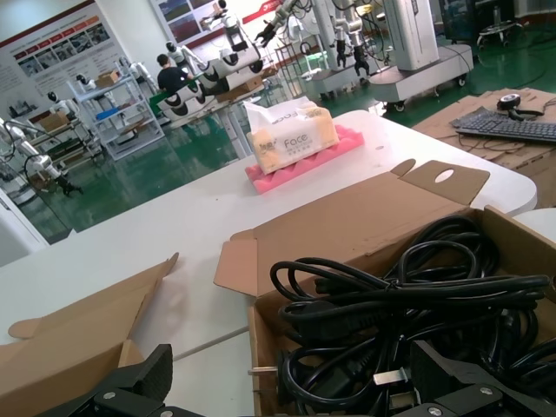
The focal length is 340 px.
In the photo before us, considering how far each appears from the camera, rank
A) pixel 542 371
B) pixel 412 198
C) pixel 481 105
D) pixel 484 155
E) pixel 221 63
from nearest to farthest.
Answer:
pixel 542 371 → pixel 412 198 → pixel 484 155 → pixel 481 105 → pixel 221 63

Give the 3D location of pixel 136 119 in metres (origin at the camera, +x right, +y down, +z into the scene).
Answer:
(-2.104, -1.340, 4.993)

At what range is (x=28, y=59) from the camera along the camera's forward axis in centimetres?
506.2

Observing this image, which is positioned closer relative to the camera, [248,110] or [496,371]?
[496,371]

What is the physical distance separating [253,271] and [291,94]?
13.563ft

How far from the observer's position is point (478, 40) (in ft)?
8.952

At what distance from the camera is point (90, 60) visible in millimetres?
5185

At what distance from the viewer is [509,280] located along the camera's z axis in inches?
8.43

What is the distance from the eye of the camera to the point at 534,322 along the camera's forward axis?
0.788ft

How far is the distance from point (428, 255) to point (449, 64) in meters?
2.307

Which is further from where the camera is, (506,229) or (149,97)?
(149,97)

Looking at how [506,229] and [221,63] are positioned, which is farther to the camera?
[221,63]

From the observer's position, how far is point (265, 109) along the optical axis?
67.9 cm

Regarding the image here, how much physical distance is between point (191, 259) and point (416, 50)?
2.253m

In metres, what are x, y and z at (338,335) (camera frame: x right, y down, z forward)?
(0.042, 0.090, 0.244)

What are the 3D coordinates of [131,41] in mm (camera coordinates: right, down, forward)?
(-2275, -2601, 5185)

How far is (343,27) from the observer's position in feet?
7.736

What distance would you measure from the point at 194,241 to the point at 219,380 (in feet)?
0.982

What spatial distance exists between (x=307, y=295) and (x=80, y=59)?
6227 millimetres

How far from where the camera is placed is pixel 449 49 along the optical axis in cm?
230.0

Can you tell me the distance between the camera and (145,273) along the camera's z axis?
0.559 m

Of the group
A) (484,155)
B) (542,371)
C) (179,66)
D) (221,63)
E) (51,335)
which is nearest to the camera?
(542,371)

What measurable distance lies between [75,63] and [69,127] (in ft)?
3.406
